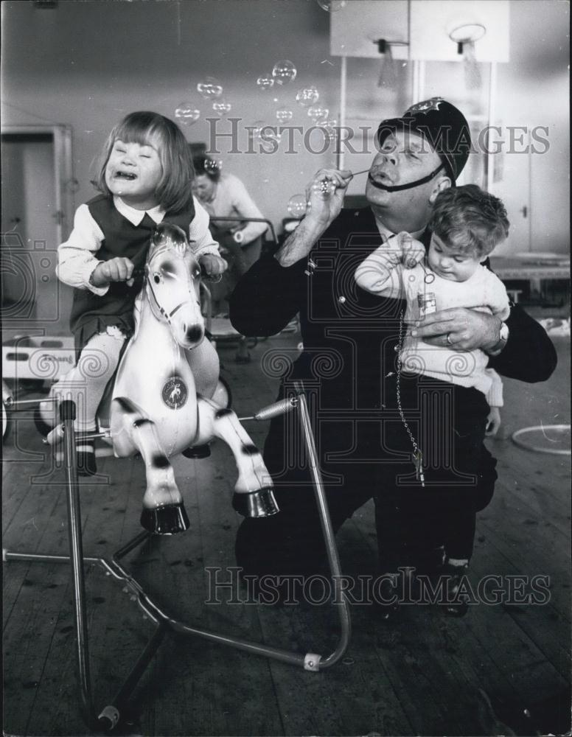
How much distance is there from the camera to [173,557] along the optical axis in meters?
2.05

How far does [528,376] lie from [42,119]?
1124 millimetres

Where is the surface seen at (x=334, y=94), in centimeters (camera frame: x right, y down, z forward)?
(10, -58, 164)

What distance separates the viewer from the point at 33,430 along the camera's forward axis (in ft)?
9.11

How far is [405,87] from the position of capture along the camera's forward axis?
5.60ft

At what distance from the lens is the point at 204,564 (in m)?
1.97

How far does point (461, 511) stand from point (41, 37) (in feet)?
4.31

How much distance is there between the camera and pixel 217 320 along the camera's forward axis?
59.9 inches

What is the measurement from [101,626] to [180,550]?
0.33 m

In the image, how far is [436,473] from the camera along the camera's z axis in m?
1.61

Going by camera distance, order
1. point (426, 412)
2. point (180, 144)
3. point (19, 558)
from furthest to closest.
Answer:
point (19, 558) → point (426, 412) → point (180, 144)

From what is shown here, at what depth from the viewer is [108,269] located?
1229 mm

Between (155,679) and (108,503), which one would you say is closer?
(155,679)

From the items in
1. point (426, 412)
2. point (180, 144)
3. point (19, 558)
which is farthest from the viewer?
point (19, 558)

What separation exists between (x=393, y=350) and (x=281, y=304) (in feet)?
0.80

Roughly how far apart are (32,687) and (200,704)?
1.16 ft

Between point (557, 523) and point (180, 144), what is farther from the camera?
point (557, 523)

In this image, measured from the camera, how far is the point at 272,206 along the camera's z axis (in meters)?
1.56

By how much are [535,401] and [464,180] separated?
0.56 metres

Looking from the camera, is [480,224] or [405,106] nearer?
[480,224]

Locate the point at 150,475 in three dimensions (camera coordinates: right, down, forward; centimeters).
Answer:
(-21, 17, 120)

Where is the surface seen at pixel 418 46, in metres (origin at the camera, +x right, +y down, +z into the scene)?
(0.30, -0.73, 1.76)

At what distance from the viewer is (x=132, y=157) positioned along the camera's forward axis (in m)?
1.26
